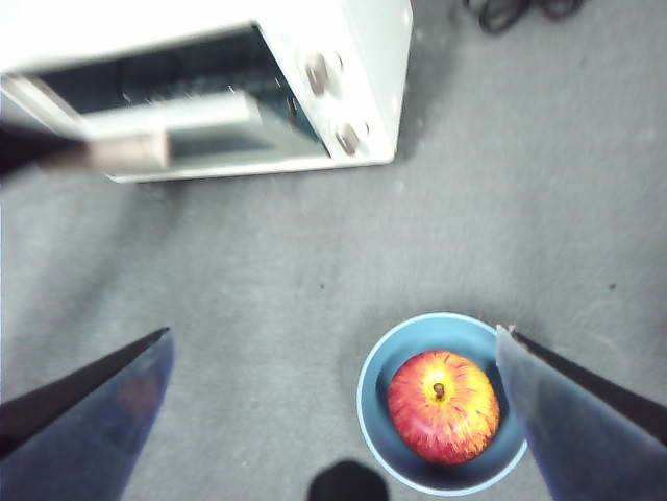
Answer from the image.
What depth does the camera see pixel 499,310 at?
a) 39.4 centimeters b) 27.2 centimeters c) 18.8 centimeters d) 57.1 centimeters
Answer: a) 39.4 centimeters
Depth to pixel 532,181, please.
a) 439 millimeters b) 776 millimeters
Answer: a) 439 millimeters
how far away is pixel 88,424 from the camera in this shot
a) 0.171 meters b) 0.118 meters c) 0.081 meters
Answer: c) 0.081 meters
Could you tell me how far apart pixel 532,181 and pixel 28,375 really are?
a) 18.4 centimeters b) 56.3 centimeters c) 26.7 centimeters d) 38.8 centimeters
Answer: b) 56.3 centimeters
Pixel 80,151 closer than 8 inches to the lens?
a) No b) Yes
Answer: a) No
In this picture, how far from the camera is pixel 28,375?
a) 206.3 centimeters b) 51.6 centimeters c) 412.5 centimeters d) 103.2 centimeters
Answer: b) 51.6 centimeters
